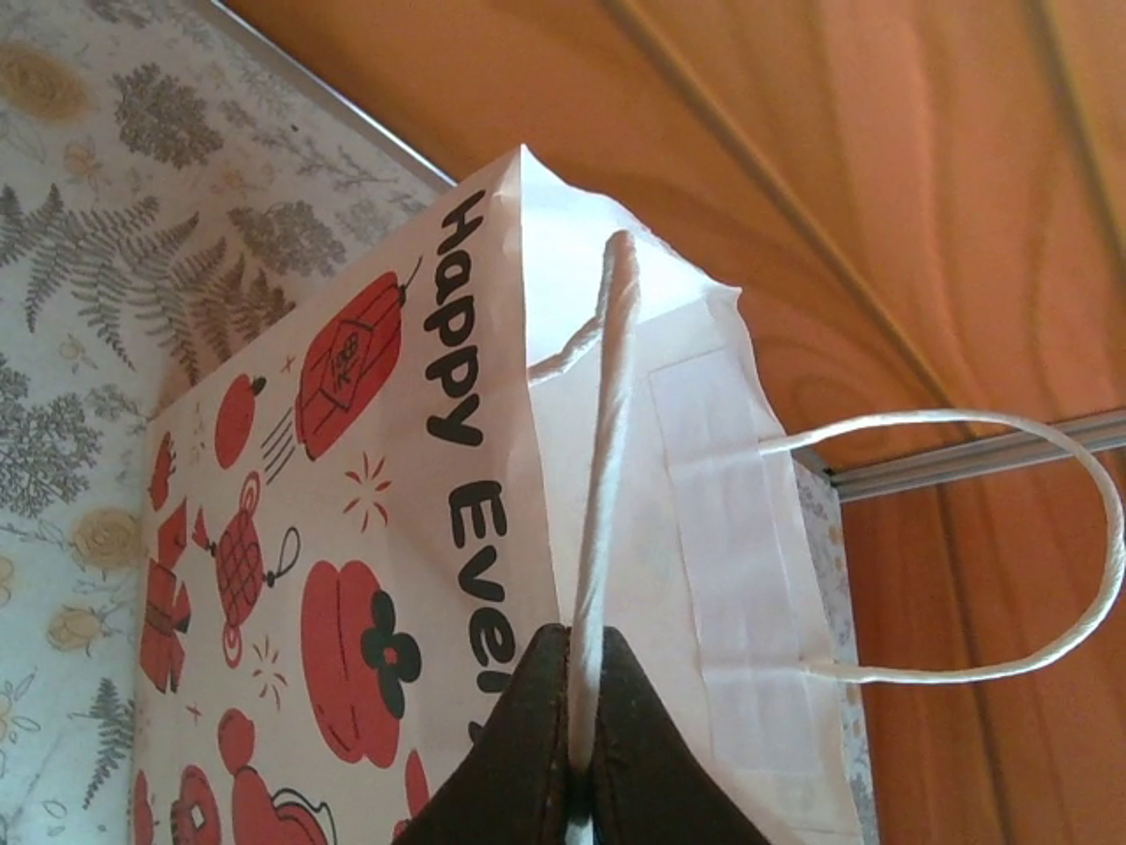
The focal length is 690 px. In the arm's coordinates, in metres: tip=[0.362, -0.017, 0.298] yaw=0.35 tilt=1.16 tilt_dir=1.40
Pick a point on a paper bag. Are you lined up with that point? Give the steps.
Paper bag: at (365, 520)
Going straight down, the gripper lands at: (31, 722)
Gap right in the picture ≈ 0.013 m
Gap up in the picture ≈ 0.040 m
Picture right, in the arm's axes = (cos(yaw), sin(yaw)) = (cos(0.35), sin(0.35)) = (0.939, 0.343)
Picture up, in the arm's axes = (-sin(yaw), cos(yaw)) = (-0.343, 0.939)
Move = gap right × picture right + gap up × picture up = 0.013 × (0.939, 0.343) + 0.040 × (-0.343, 0.939) = (-0.002, 0.042) m
Target = tip + move = (0.362, -0.017) + (-0.002, 0.042) = (0.360, 0.025) m
Distance to move = √((-0.002)² + 0.042²) = 0.042 m
Lined up (within 0.02 m)? 0.042 ≥ 0.02, so no
